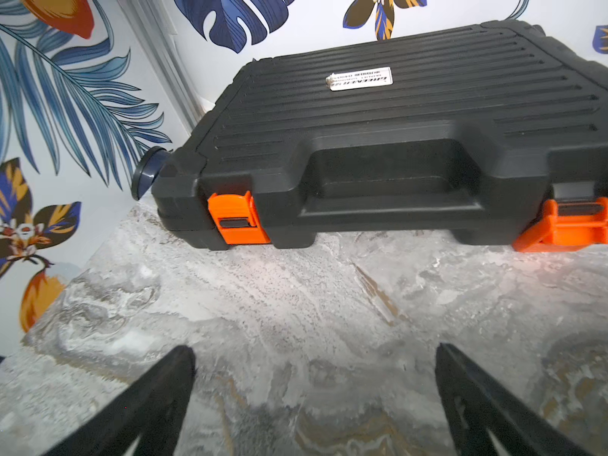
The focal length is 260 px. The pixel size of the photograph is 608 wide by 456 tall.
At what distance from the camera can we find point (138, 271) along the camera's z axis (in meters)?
0.248

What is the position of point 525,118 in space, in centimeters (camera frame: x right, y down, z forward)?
(14.8, -6.8, 15.9)

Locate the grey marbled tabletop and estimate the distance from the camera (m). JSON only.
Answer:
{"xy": [312, 295], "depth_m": 0.196}

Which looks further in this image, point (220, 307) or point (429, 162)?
point (220, 307)

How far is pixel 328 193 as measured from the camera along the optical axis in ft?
0.676

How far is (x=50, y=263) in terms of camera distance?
0.285 m

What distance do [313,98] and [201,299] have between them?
0.193m

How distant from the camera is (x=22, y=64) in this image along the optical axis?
0.835 ft

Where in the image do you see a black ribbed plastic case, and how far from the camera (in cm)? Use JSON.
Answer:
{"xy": [411, 130], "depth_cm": 17.9}

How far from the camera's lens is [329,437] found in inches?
5.60

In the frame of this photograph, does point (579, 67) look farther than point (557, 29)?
No

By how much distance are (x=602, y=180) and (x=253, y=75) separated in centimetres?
33.4

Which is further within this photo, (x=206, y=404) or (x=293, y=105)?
(x=293, y=105)

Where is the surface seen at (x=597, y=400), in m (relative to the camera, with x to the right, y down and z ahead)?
(0.150, 0.082, 0.127)

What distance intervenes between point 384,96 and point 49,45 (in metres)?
0.348

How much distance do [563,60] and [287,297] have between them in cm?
29.0

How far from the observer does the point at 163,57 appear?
0.395 meters

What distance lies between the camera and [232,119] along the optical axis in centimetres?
23.6

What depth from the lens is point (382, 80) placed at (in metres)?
0.234
